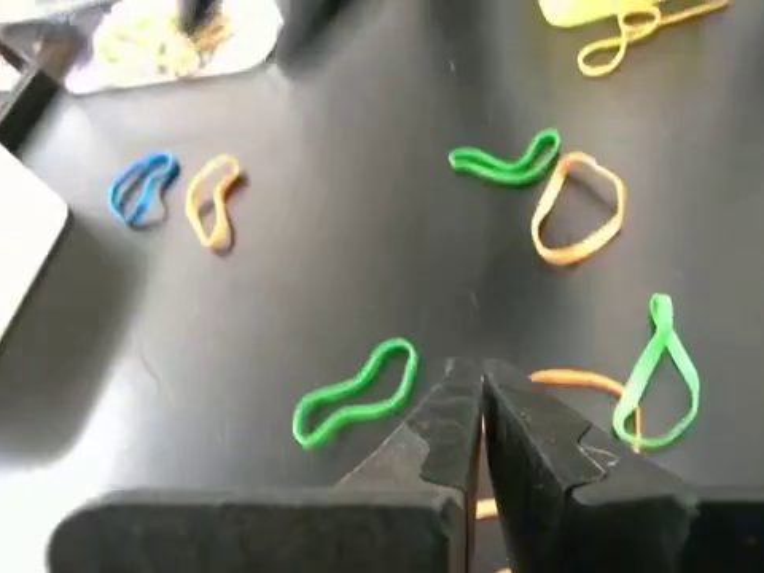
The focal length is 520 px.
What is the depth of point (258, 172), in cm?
36.9
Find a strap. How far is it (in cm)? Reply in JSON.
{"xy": [573, 253], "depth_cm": 27.0}
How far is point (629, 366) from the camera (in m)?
0.240
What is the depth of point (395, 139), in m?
0.351
